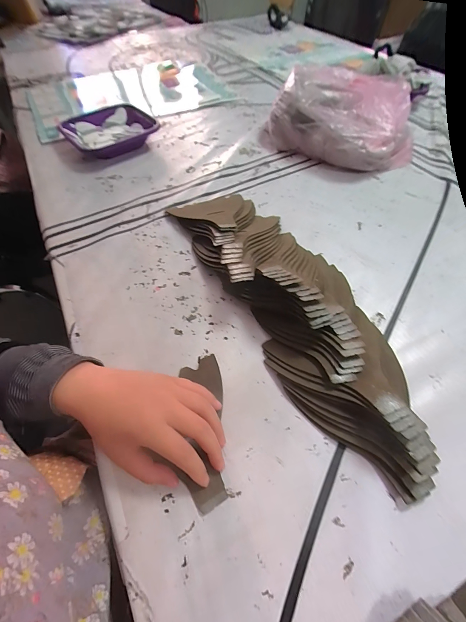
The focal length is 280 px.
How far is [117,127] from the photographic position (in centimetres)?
68.0

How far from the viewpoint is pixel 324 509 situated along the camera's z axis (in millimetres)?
252

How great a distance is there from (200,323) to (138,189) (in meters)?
0.351

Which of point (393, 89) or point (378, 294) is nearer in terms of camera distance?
point (378, 294)

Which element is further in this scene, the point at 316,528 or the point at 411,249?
the point at 411,249

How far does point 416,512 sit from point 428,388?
12.6 centimetres

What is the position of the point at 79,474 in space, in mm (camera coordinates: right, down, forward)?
(-158, 168, 287)

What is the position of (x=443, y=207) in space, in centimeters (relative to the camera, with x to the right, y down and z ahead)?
(37.6, -18.5, 49.7)

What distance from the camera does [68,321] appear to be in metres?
0.377

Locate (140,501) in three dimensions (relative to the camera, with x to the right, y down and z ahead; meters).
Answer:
(-0.086, 0.178, 0.259)

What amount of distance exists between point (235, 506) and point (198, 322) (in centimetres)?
20.6

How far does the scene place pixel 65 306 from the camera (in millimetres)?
392

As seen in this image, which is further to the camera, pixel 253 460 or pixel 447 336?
pixel 447 336

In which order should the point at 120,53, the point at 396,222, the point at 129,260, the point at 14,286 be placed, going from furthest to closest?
1. the point at 120,53
2. the point at 14,286
3. the point at 396,222
4. the point at 129,260

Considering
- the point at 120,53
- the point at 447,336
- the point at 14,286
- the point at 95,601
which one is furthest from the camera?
the point at 120,53

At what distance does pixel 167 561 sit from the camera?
236 millimetres

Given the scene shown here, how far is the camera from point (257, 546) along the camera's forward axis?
238 millimetres

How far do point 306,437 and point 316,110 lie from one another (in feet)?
2.023

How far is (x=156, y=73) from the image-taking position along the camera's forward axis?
115.6cm

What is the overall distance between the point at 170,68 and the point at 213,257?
1.138m

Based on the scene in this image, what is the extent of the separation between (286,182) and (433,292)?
1.094 feet

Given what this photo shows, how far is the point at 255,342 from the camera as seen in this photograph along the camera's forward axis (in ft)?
1.153

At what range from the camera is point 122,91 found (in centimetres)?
91.9
